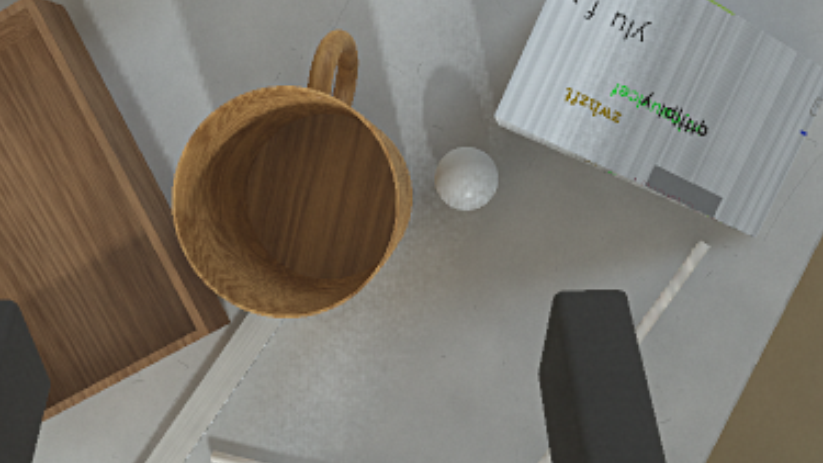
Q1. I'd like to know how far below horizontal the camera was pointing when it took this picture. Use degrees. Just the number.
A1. 83

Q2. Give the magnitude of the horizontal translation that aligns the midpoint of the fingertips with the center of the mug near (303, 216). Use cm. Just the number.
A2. 6

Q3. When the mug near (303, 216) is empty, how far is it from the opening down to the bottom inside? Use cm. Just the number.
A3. 9

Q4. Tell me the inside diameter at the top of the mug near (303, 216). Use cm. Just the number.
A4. 9

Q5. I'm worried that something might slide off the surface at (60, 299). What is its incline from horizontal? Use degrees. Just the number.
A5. 0

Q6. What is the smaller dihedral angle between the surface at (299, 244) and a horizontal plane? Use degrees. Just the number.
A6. 0

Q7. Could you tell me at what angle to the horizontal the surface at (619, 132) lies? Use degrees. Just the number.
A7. 33

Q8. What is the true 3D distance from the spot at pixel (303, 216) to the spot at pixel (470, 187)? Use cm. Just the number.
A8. 9

